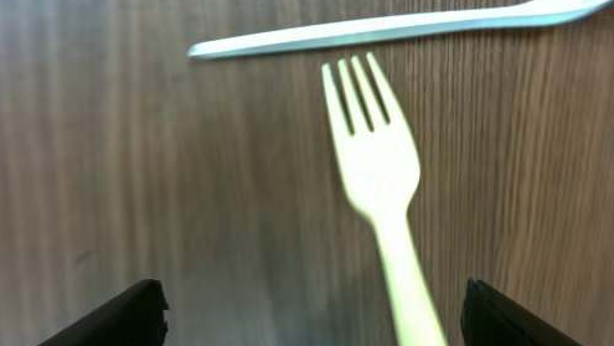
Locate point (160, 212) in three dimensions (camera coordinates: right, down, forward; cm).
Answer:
(-4.9, 1.3, 13.7)

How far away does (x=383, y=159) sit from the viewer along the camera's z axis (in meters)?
0.140

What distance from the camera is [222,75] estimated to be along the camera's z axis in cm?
12.7

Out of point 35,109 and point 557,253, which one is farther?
point 557,253

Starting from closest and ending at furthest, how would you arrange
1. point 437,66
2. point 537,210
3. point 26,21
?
point 26,21 → point 437,66 → point 537,210

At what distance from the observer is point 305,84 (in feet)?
0.433

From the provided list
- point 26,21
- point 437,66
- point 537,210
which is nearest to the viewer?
point 26,21

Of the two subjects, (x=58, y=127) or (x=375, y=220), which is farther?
(x=375, y=220)

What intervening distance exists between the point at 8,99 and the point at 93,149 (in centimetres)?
2.8

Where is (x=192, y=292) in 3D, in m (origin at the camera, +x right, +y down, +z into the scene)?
(-0.041, 0.043, 0.147)

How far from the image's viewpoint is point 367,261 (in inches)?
6.06

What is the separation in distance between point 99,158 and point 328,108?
2.97 inches

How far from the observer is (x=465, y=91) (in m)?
0.141

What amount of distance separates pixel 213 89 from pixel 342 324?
0.333 ft

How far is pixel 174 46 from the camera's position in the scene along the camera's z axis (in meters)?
0.123

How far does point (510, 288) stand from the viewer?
0.167 m

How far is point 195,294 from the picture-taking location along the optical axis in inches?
5.79

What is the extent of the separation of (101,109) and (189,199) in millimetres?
39

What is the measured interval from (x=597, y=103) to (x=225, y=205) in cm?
14.6

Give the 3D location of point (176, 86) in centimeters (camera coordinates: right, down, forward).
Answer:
(-4.1, -2.7, 12.6)

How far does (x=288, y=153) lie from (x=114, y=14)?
0.068 meters

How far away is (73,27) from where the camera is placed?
4.65 inches

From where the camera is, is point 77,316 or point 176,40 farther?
point 77,316
